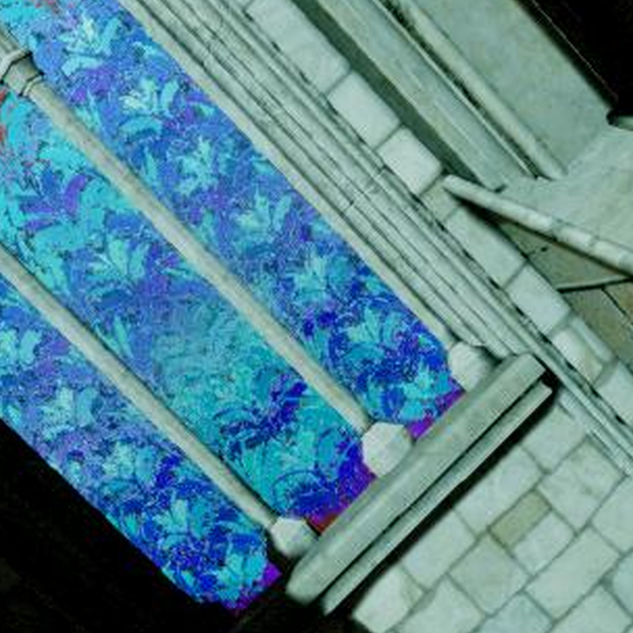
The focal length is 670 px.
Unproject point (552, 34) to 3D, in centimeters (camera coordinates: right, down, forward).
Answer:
(112, -131, 327)

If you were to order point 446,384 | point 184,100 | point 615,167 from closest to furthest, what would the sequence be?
1. point 615,167
2. point 184,100
3. point 446,384

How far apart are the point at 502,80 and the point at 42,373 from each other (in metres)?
3.22

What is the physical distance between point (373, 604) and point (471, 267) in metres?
1.99

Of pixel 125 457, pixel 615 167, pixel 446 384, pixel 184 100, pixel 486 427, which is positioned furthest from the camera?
pixel 446 384

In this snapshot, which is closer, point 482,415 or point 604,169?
point 604,169

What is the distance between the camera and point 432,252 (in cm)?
379

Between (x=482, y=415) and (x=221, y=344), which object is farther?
(x=221, y=344)

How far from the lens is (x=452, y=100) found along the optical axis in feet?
11.0

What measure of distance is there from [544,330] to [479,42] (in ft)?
4.94

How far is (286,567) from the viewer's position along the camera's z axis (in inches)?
152

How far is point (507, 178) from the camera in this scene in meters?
3.39

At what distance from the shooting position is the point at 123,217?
36.3 ft

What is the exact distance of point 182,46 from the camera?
395 centimetres

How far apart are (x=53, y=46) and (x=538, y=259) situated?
7.93 metres

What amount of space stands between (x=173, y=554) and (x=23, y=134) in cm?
707

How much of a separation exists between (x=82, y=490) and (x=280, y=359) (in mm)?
7770

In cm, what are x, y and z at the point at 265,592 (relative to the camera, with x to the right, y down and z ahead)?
(-30, 165, 384)

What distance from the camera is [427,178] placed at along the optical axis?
3.66 m

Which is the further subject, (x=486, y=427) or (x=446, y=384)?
(x=446, y=384)

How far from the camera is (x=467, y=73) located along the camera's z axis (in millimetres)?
3206

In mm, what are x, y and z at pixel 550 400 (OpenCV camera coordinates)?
(1365, 505, 3837)

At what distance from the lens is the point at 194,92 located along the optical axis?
7.91 m
